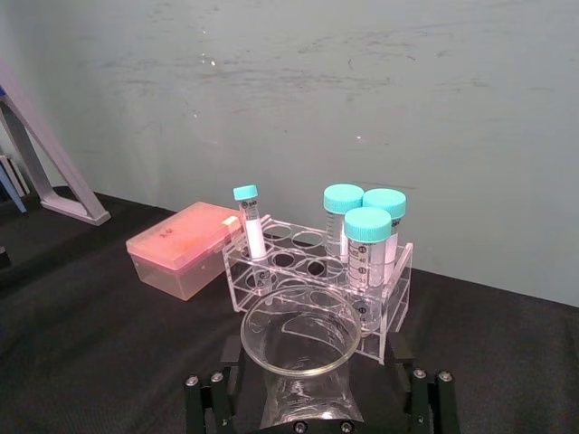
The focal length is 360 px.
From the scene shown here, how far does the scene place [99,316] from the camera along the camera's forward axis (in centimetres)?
37.0

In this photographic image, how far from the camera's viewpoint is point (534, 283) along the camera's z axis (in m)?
0.620

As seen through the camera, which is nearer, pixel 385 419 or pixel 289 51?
pixel 385 419

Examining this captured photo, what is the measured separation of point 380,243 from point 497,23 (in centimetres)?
42.6

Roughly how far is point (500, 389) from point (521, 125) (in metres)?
0.413

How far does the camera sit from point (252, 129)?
0.776 meters

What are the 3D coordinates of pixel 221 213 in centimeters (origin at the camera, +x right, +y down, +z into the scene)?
(-8.3, -0.5, 43.7)

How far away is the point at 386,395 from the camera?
27.4cm

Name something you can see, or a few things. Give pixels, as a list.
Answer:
- beaker (303, 363)

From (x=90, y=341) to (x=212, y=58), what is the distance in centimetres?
60.7

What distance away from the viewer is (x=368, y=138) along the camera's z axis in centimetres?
65.1

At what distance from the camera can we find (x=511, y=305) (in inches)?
13.09

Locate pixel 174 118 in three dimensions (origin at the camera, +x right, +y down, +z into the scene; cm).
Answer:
(-28.6, -24.7, 88.6)

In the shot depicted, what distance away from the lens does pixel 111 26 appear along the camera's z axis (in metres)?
0.848

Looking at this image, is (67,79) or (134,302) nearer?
(134,302)

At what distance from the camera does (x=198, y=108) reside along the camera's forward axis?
0.827 meters

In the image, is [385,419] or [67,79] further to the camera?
[67,79]

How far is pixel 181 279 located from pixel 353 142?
0.433m
